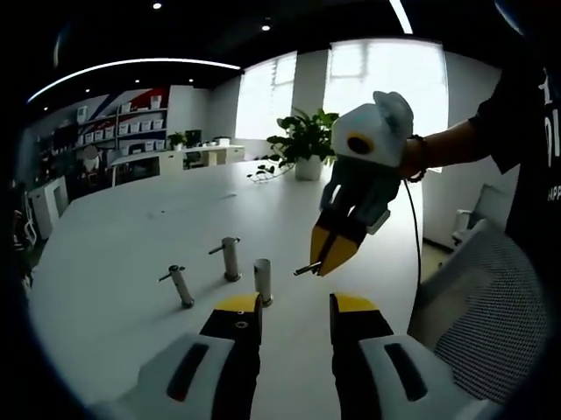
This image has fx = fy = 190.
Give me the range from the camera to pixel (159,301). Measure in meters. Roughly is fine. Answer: 0.18
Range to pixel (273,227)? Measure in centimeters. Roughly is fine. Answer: 42
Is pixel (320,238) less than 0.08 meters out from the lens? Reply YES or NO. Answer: NO
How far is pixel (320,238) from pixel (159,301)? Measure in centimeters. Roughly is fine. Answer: 23
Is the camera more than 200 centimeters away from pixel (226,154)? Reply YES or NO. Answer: YES
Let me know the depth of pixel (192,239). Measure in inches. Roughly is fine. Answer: 13
